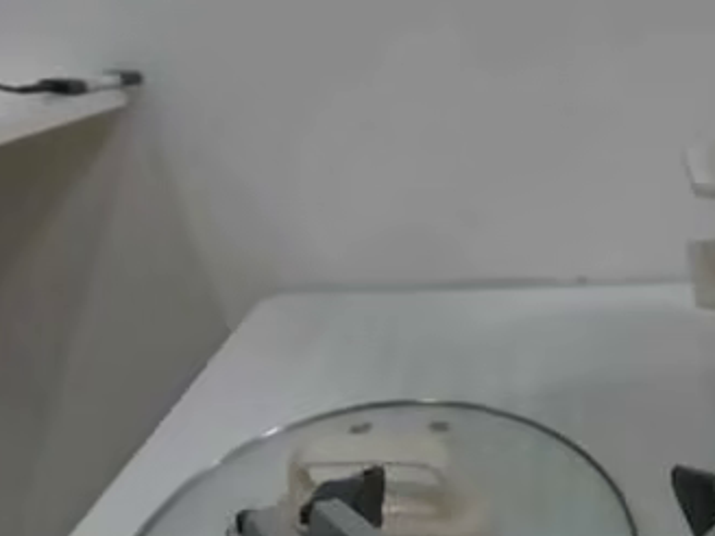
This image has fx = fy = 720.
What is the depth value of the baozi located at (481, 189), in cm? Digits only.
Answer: baozi not visible
Point to the lid, then give the depth in cm.
Answer: (541, 489), 41.1 centimetres
